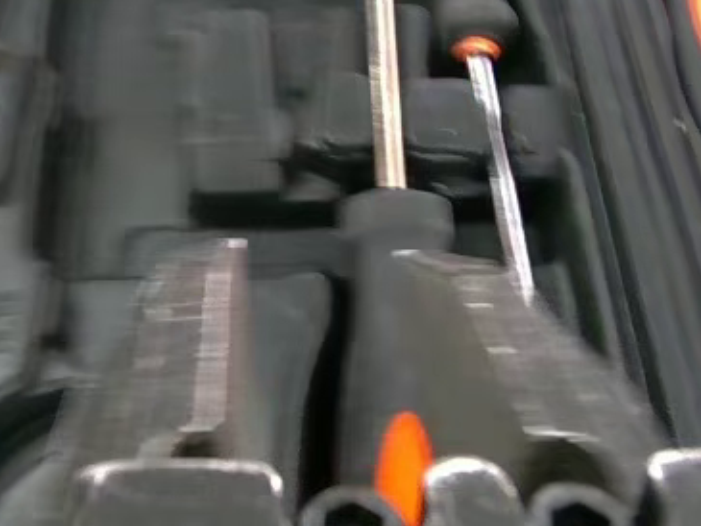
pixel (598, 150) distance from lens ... 15.6 centimetres.
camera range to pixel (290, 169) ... 16.1 centimetres.
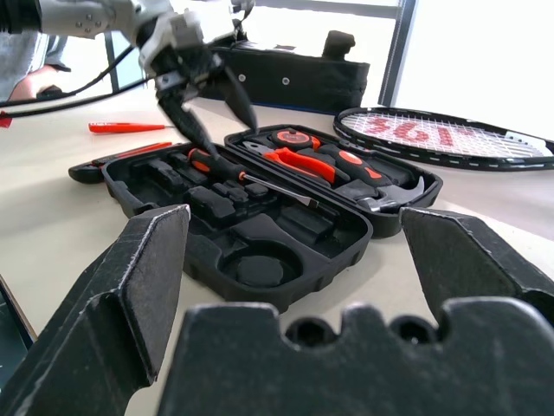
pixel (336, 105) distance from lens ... 62.9 centimetres.
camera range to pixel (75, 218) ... 28.6 centimetres.
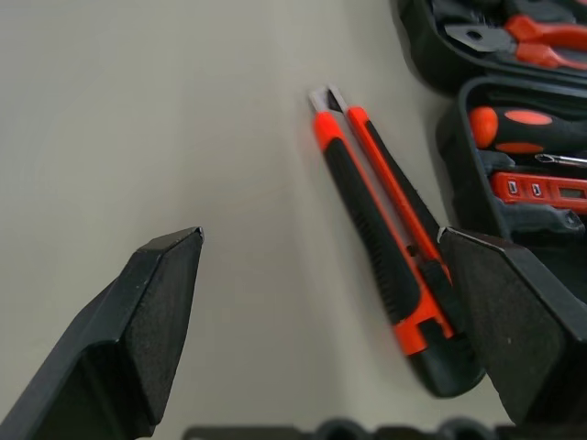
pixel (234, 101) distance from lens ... 18.2 centimetres.
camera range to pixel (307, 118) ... 18.6 centimetres.
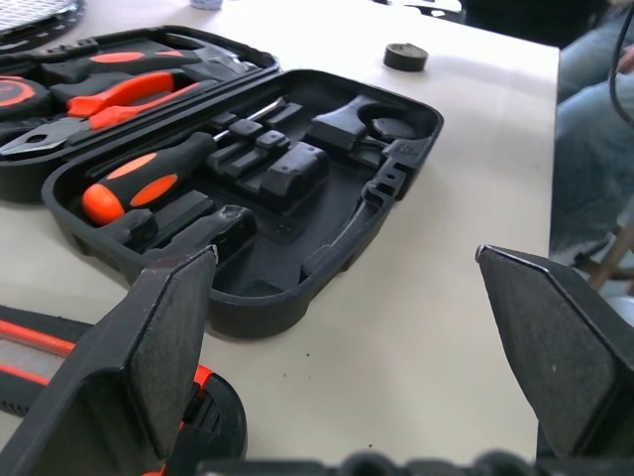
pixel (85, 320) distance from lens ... 16.0 centimetres.
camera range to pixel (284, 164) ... 22.4 centimetres.
